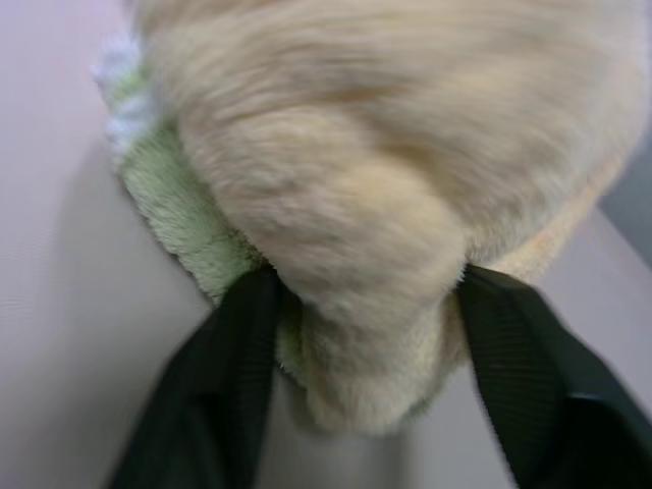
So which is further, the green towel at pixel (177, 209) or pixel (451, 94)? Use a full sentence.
Checking the green towel at pixel (177, 209) against pixel (451, 94), the farther from the camera turns out to be the green towel at pixel (177, 209).
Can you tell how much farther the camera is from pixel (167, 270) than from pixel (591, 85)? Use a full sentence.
The depth of pixel (167, 270) exceeds that of pixel (591, 85) by 3.8 cm.
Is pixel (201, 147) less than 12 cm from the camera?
Yes
